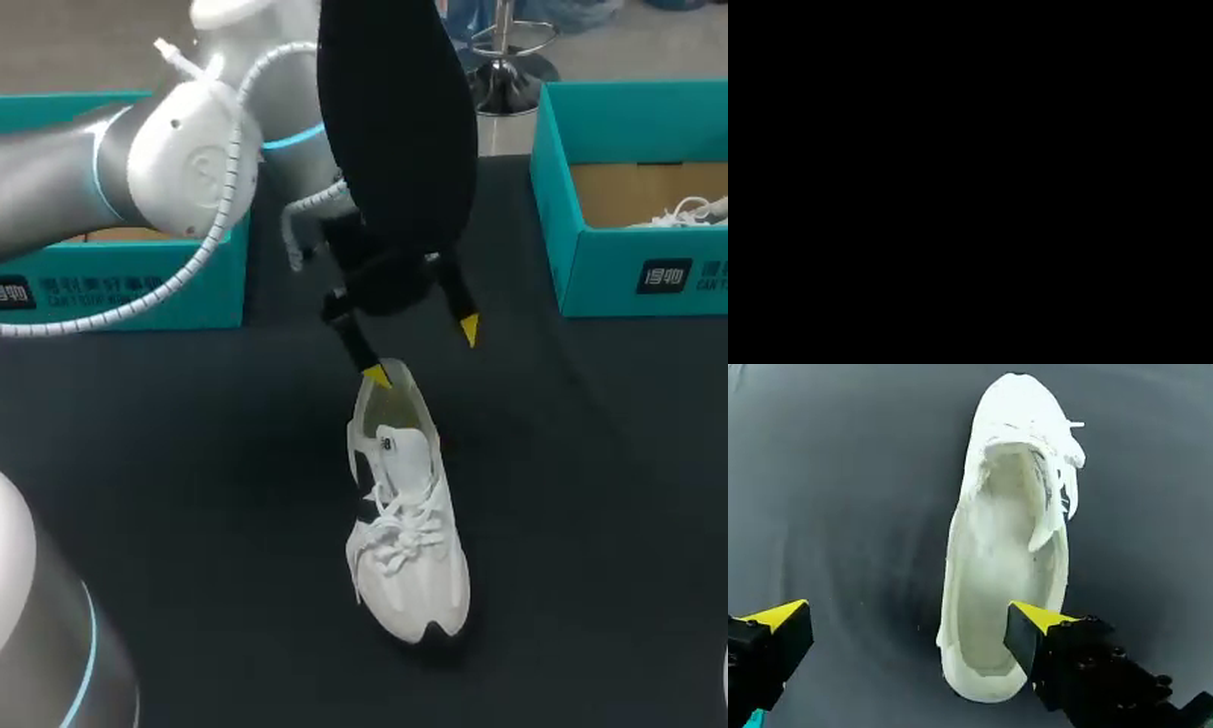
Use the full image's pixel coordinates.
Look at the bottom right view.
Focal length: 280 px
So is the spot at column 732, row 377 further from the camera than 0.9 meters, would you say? Nope
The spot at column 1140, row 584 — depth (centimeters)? It's roughly 23.9 centimeters from the lens.
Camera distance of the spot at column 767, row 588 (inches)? It's 11.0 inches away.
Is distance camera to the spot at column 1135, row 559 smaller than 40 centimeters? Yep
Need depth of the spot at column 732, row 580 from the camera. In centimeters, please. I'd estimate 28.7 centimeters.
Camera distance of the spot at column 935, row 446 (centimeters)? 28.8 centimeters.
